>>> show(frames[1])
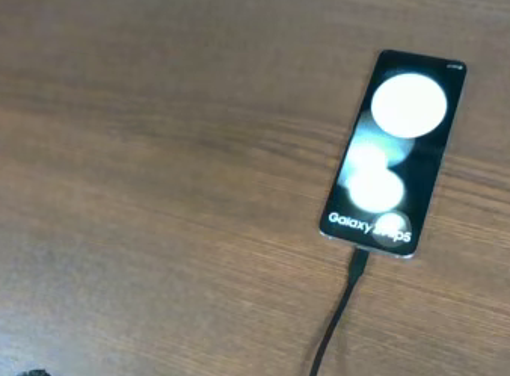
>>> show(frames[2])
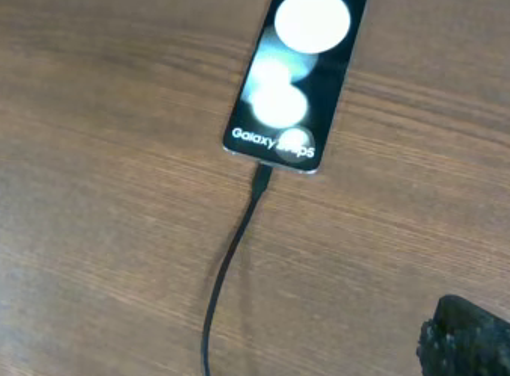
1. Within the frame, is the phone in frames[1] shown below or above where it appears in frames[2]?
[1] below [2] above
[1]
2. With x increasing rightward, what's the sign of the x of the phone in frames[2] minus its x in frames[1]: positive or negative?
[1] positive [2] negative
[2]
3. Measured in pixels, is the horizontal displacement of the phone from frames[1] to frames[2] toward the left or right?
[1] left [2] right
[1]
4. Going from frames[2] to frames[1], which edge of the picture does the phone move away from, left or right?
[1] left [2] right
[1]
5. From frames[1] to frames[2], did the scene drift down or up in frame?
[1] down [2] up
[2]
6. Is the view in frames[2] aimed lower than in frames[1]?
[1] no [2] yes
[2]
